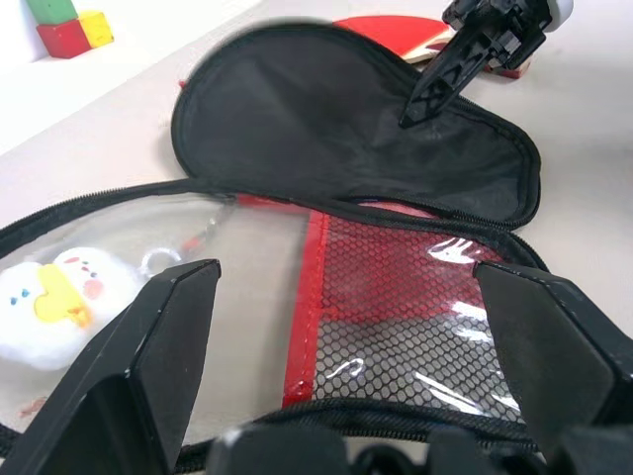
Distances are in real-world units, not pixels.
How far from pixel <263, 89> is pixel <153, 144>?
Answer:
4.3 in
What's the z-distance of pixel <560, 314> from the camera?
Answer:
2.8 in
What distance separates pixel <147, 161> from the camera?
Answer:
12.4 in
